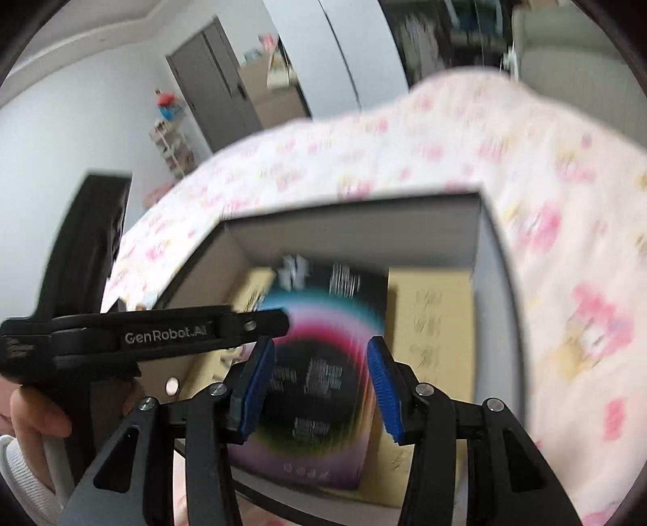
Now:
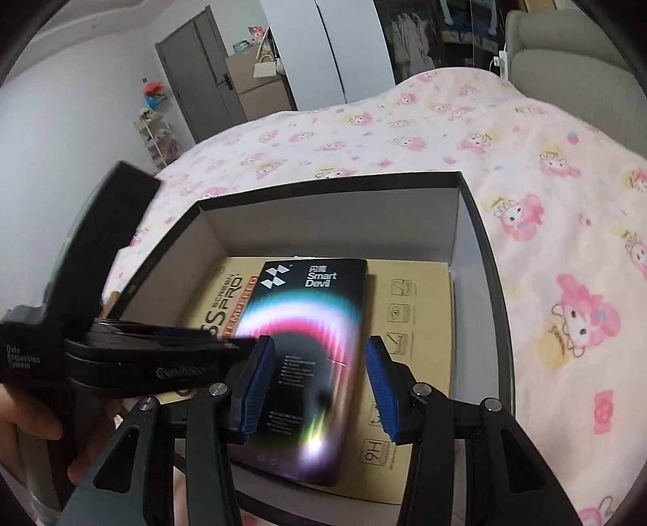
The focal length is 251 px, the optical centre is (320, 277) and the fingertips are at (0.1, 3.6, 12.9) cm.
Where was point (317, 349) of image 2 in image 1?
[339, 358]
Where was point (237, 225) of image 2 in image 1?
[261, 239]
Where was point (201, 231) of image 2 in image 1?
[226, 245]
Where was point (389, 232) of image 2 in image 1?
[411, 245]
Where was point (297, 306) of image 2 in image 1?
[320, 316]
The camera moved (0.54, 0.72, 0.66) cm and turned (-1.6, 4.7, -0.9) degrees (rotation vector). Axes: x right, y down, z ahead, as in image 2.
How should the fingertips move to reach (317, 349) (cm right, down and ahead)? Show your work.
Match in image 1: (339, 358)
Lens distortion: small
Without the rotation = (339, 358) rotated by (1.6, -4.7, 0.9) degrees = (317, 350)
Shift in y = 350 − 349 = 1 px, too small to triangulate
Depth ≈ 16.7 cm
Right of the camera ≈ -0.2 cm
Down from the camera ≈ 5.0 cm
Offset = (right, down, depth) − fingertips = (-0.2, 5.0, 16.7) − (0.1, 3.6, 12.9) = (-0.3, 1.4, 3.8) cm
Between the fingers? no
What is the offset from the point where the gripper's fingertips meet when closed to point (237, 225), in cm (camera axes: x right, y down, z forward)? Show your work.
Match in image 1: (261, 239)
Lens distortion: small
Without the rotation = (261, 239) rotated by (1.6, -4.7, 0.9) degrees = (239, 230)
Shift in y = 230 − 225 = 5 px, too small to triangulate
Depth ≈ 28.2 cm
Right of the camera ≈ -9.8 cm
Down from the camera ≈ -6.1 cm
Offset = (right, down, depth) − fingertips = (-9.8, -6.1, 28.2) − (0.1, 3.6, 12.9) = (-9.9, -9.7, 15.3) cm
Between the fingers? no
